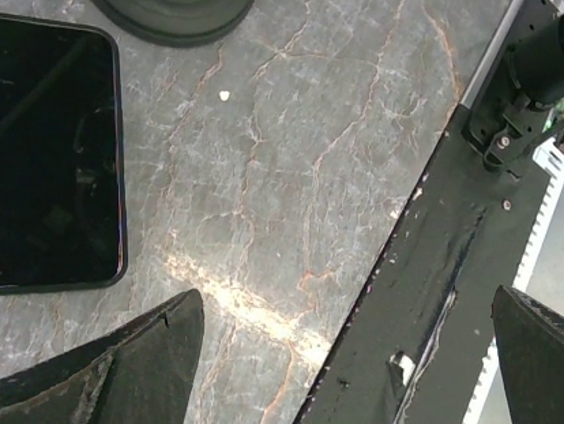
fingertips—the black phone located at <41, 101> distance?

23.4 cm

